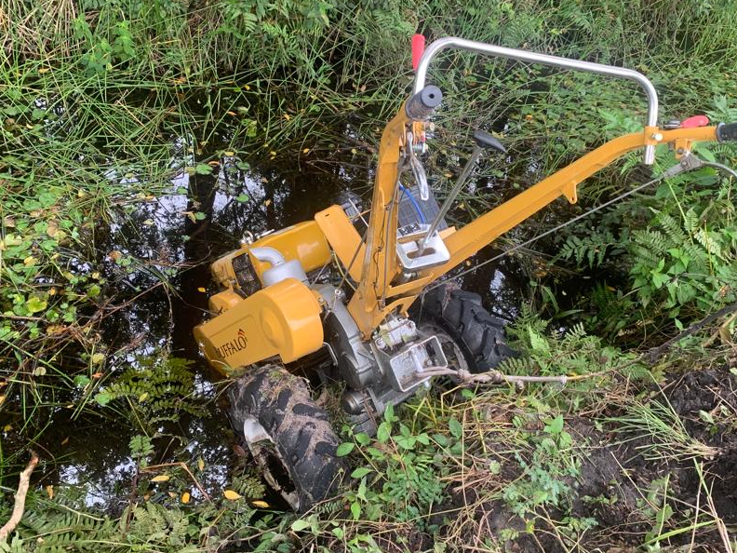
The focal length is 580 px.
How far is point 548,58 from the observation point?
1.95 meters

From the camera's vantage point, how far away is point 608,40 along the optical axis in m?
5.04

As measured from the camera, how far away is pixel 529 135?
451cm

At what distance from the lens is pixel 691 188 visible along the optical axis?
3459 millimetres

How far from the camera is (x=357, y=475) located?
8.08 feet

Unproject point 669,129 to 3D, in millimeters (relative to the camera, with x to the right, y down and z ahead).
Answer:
(1100, -535, 2068)

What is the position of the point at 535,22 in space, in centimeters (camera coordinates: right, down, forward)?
(142, -215, 485)

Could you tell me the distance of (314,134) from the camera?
178 inches

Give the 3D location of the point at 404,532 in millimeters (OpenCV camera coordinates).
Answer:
(149, 1048, 2383)

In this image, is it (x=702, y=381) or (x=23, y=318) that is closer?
(x=702, y=381)

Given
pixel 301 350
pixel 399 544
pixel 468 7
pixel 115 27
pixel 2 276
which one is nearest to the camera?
pixel 399 544

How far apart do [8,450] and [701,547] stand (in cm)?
310

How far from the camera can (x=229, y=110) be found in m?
4.38

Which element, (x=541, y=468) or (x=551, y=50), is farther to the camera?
(x=551, y=50)

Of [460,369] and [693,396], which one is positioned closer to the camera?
[693,396]

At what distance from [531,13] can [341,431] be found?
13.2ft

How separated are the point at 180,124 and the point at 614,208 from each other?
10.1ft

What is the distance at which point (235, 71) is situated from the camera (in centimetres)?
450

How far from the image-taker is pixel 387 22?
4443mm

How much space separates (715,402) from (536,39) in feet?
11.8

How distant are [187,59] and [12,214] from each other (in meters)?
1.66

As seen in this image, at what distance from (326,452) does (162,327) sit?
146 cm

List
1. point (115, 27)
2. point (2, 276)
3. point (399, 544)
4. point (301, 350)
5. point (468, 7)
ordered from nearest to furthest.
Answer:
point (399, 544)
point (301, 350)
point (2, 276)
point (115, 27)
point (468, 7)
